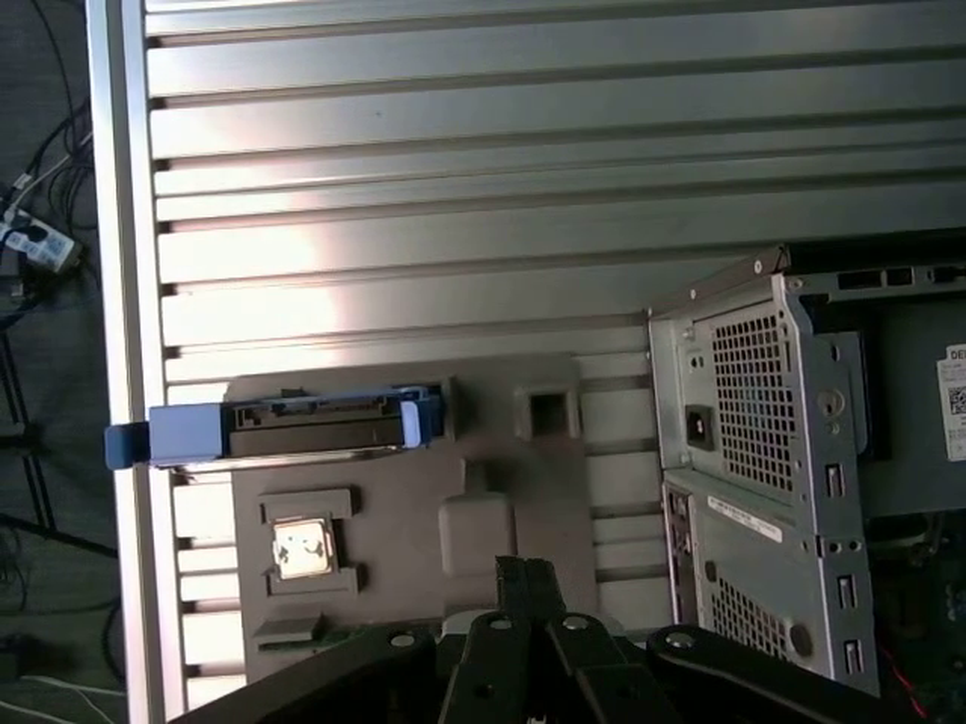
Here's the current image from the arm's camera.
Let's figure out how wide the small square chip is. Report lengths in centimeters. 3.6 centimetres
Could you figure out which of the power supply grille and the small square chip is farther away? the small square chip
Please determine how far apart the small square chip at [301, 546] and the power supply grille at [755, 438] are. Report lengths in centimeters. 25.6 centimetres
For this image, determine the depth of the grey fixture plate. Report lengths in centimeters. 22.9 centimetres
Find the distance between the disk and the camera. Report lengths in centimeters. 21.9 centimetres
